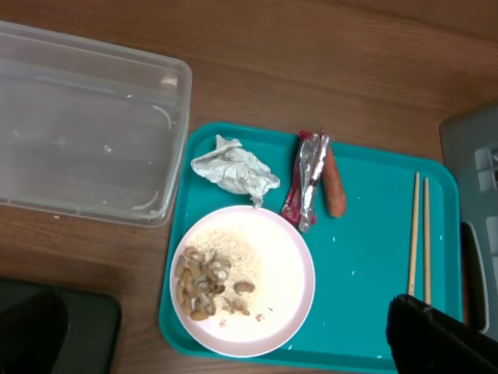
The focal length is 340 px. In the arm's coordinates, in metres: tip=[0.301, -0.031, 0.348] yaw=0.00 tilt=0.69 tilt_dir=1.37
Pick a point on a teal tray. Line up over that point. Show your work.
Teal tray: at (357, 243)
Where the gripper would land: (181, 272)
Error right in the image ≈ 0.246 m
Error up in the image ≈ 0.040 m
Image right, in the arm's axes = (cos(yaw), sin(yaw)) = (cos(0.00), sin(0.00)) = (1.000, 0.000)
Image up, in the arm's axes = (-sin(yaw), cos(yaw)) = (0.000, 1.000)
Move = error right · image right + error up · image up = 0.246 · (1.000, 0.000) + 0.040 · (0.000, 1.000) = (0.246, 0.040) m
Target = tip + move = (0.301, -0.031) + (0.246, 0.040) = (0.547, 0.009) m
Length of the move = √(0.246² + 0.040²) = 0.249 m
Lined up before the move (within 0.02 m)? 0.249 ≥ 0.02, so no
